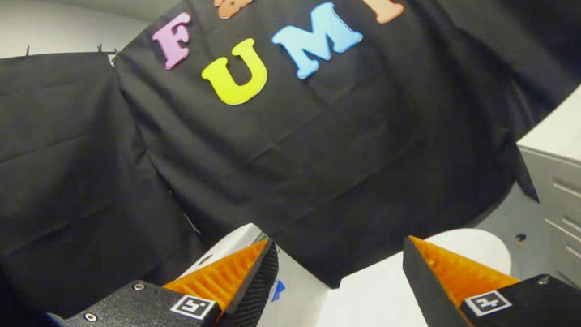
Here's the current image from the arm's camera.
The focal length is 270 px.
<question>I want to know how far the point at (275, 3) is from the camera.
A) 542 millimeters B) 1105 millimeters</question>
<answer>B</answer>
<question>I want to know how far the point at (352, 32) is from the camera.
A) 1024 millimeters B) 1765 millimeters</question>
<answer>A</answer>
<question>I want to know how far the point at (370, 171) is from the camera.
A) 1080 millimeters B) 524 millimeters</question>
<answer>A</answer>
<question>I want to know how far the point at (212, 303) is from the camera.
A) 57 millimeters B) 87 millimeters</question>
<answer>B</answer>
<question>I want to know how far the point at (329, 200) is from the camera.
A) 1889 millimeters B) 1139 millimeters</question>
<answer>B</answer>
<question>I want to know how far the point at (399, 110) is from the camera.
A) 1024 millimeters B) 653 millimeters</question>
<answer>A</answer>
